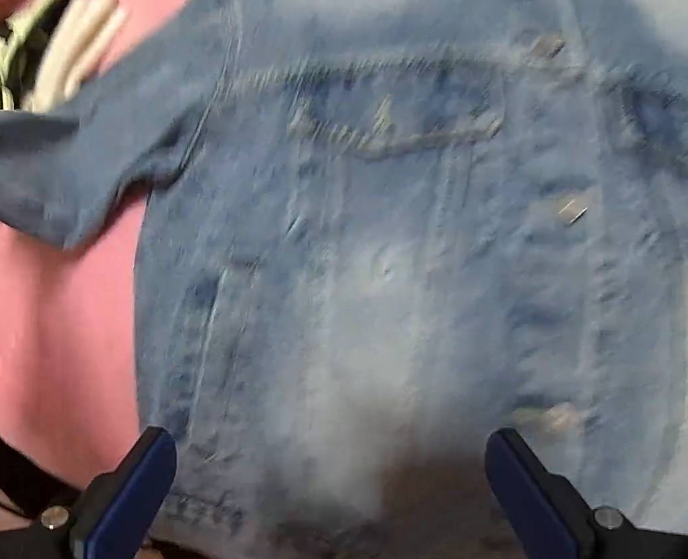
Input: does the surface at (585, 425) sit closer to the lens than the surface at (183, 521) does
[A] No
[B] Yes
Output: [B]
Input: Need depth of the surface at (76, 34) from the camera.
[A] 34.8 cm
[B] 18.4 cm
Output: [A]
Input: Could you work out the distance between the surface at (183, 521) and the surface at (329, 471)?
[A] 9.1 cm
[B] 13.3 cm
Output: [B]
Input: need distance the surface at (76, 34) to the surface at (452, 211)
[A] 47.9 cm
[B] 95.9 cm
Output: [A]
